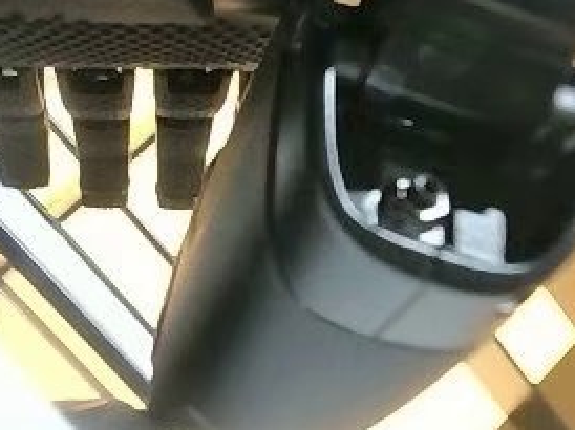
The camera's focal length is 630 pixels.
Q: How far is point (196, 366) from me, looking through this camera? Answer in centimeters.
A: Approximately 7.9 centimeters.
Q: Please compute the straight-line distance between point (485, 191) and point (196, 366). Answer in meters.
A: The distance is about 0.039 meters.
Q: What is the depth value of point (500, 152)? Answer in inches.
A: 2.5 inches.
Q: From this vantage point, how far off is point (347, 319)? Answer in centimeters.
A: Looks like 6.4 centimeters.
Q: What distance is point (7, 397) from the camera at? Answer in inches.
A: Somewhere near 3.4 inches.
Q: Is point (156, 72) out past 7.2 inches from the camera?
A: no
